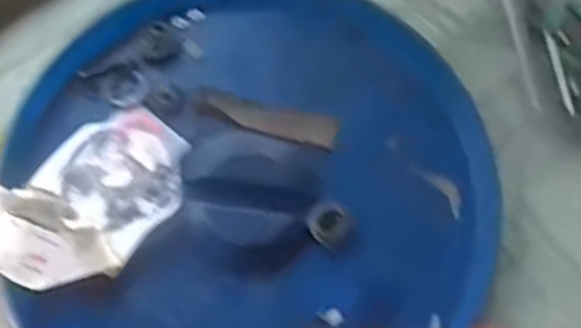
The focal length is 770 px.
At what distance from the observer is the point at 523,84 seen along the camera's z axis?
770mm

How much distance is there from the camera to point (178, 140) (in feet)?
2.41

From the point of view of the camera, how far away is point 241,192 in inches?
28.28

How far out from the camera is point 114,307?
677 millimetres

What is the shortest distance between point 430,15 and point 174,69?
26.8 cm

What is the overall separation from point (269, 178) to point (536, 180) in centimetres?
26.5

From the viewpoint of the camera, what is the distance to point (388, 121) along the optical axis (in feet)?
2.52

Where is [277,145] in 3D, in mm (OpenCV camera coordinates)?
(-13, -18, 744)

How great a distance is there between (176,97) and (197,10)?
0.10 meters

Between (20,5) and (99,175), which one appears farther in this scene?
(20,5)

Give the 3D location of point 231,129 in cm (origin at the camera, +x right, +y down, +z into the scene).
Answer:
(-5.7, -3.3, 74.2)

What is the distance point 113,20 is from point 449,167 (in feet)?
1.17

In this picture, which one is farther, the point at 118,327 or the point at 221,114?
the point at 221,114

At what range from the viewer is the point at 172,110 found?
0.73m

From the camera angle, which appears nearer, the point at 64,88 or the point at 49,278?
the point at 49,278

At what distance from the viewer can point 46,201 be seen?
0.68 metres

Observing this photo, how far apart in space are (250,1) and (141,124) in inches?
6.73

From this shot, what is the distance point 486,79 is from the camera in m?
0.78

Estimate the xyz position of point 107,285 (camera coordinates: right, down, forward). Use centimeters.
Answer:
(-16.4, 10.9, 68.0)

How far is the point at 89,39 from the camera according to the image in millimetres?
752

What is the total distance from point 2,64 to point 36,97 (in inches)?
2.36
